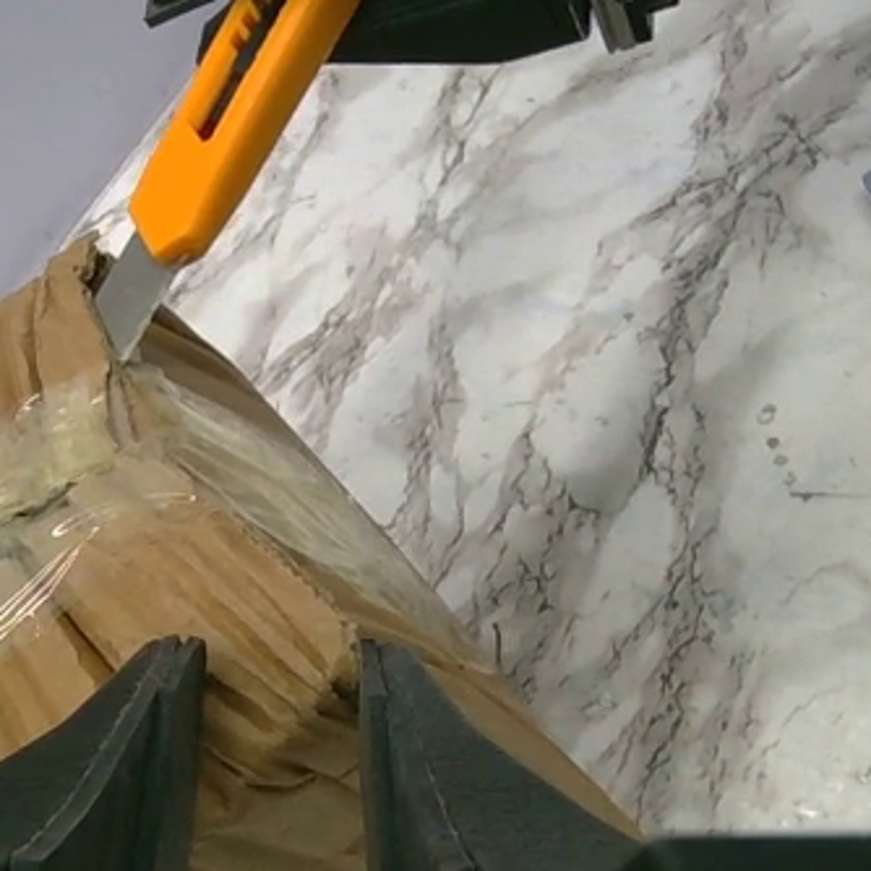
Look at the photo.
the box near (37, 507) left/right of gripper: Left.
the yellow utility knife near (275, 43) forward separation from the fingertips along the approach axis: 5.2 inches.
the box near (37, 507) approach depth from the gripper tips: 1.4 inches.
